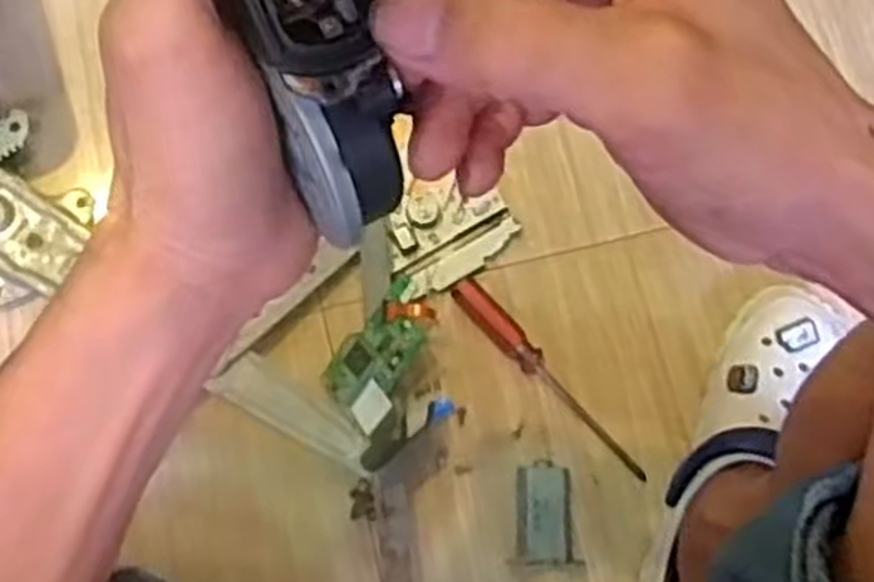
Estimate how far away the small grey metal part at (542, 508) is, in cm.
72.0
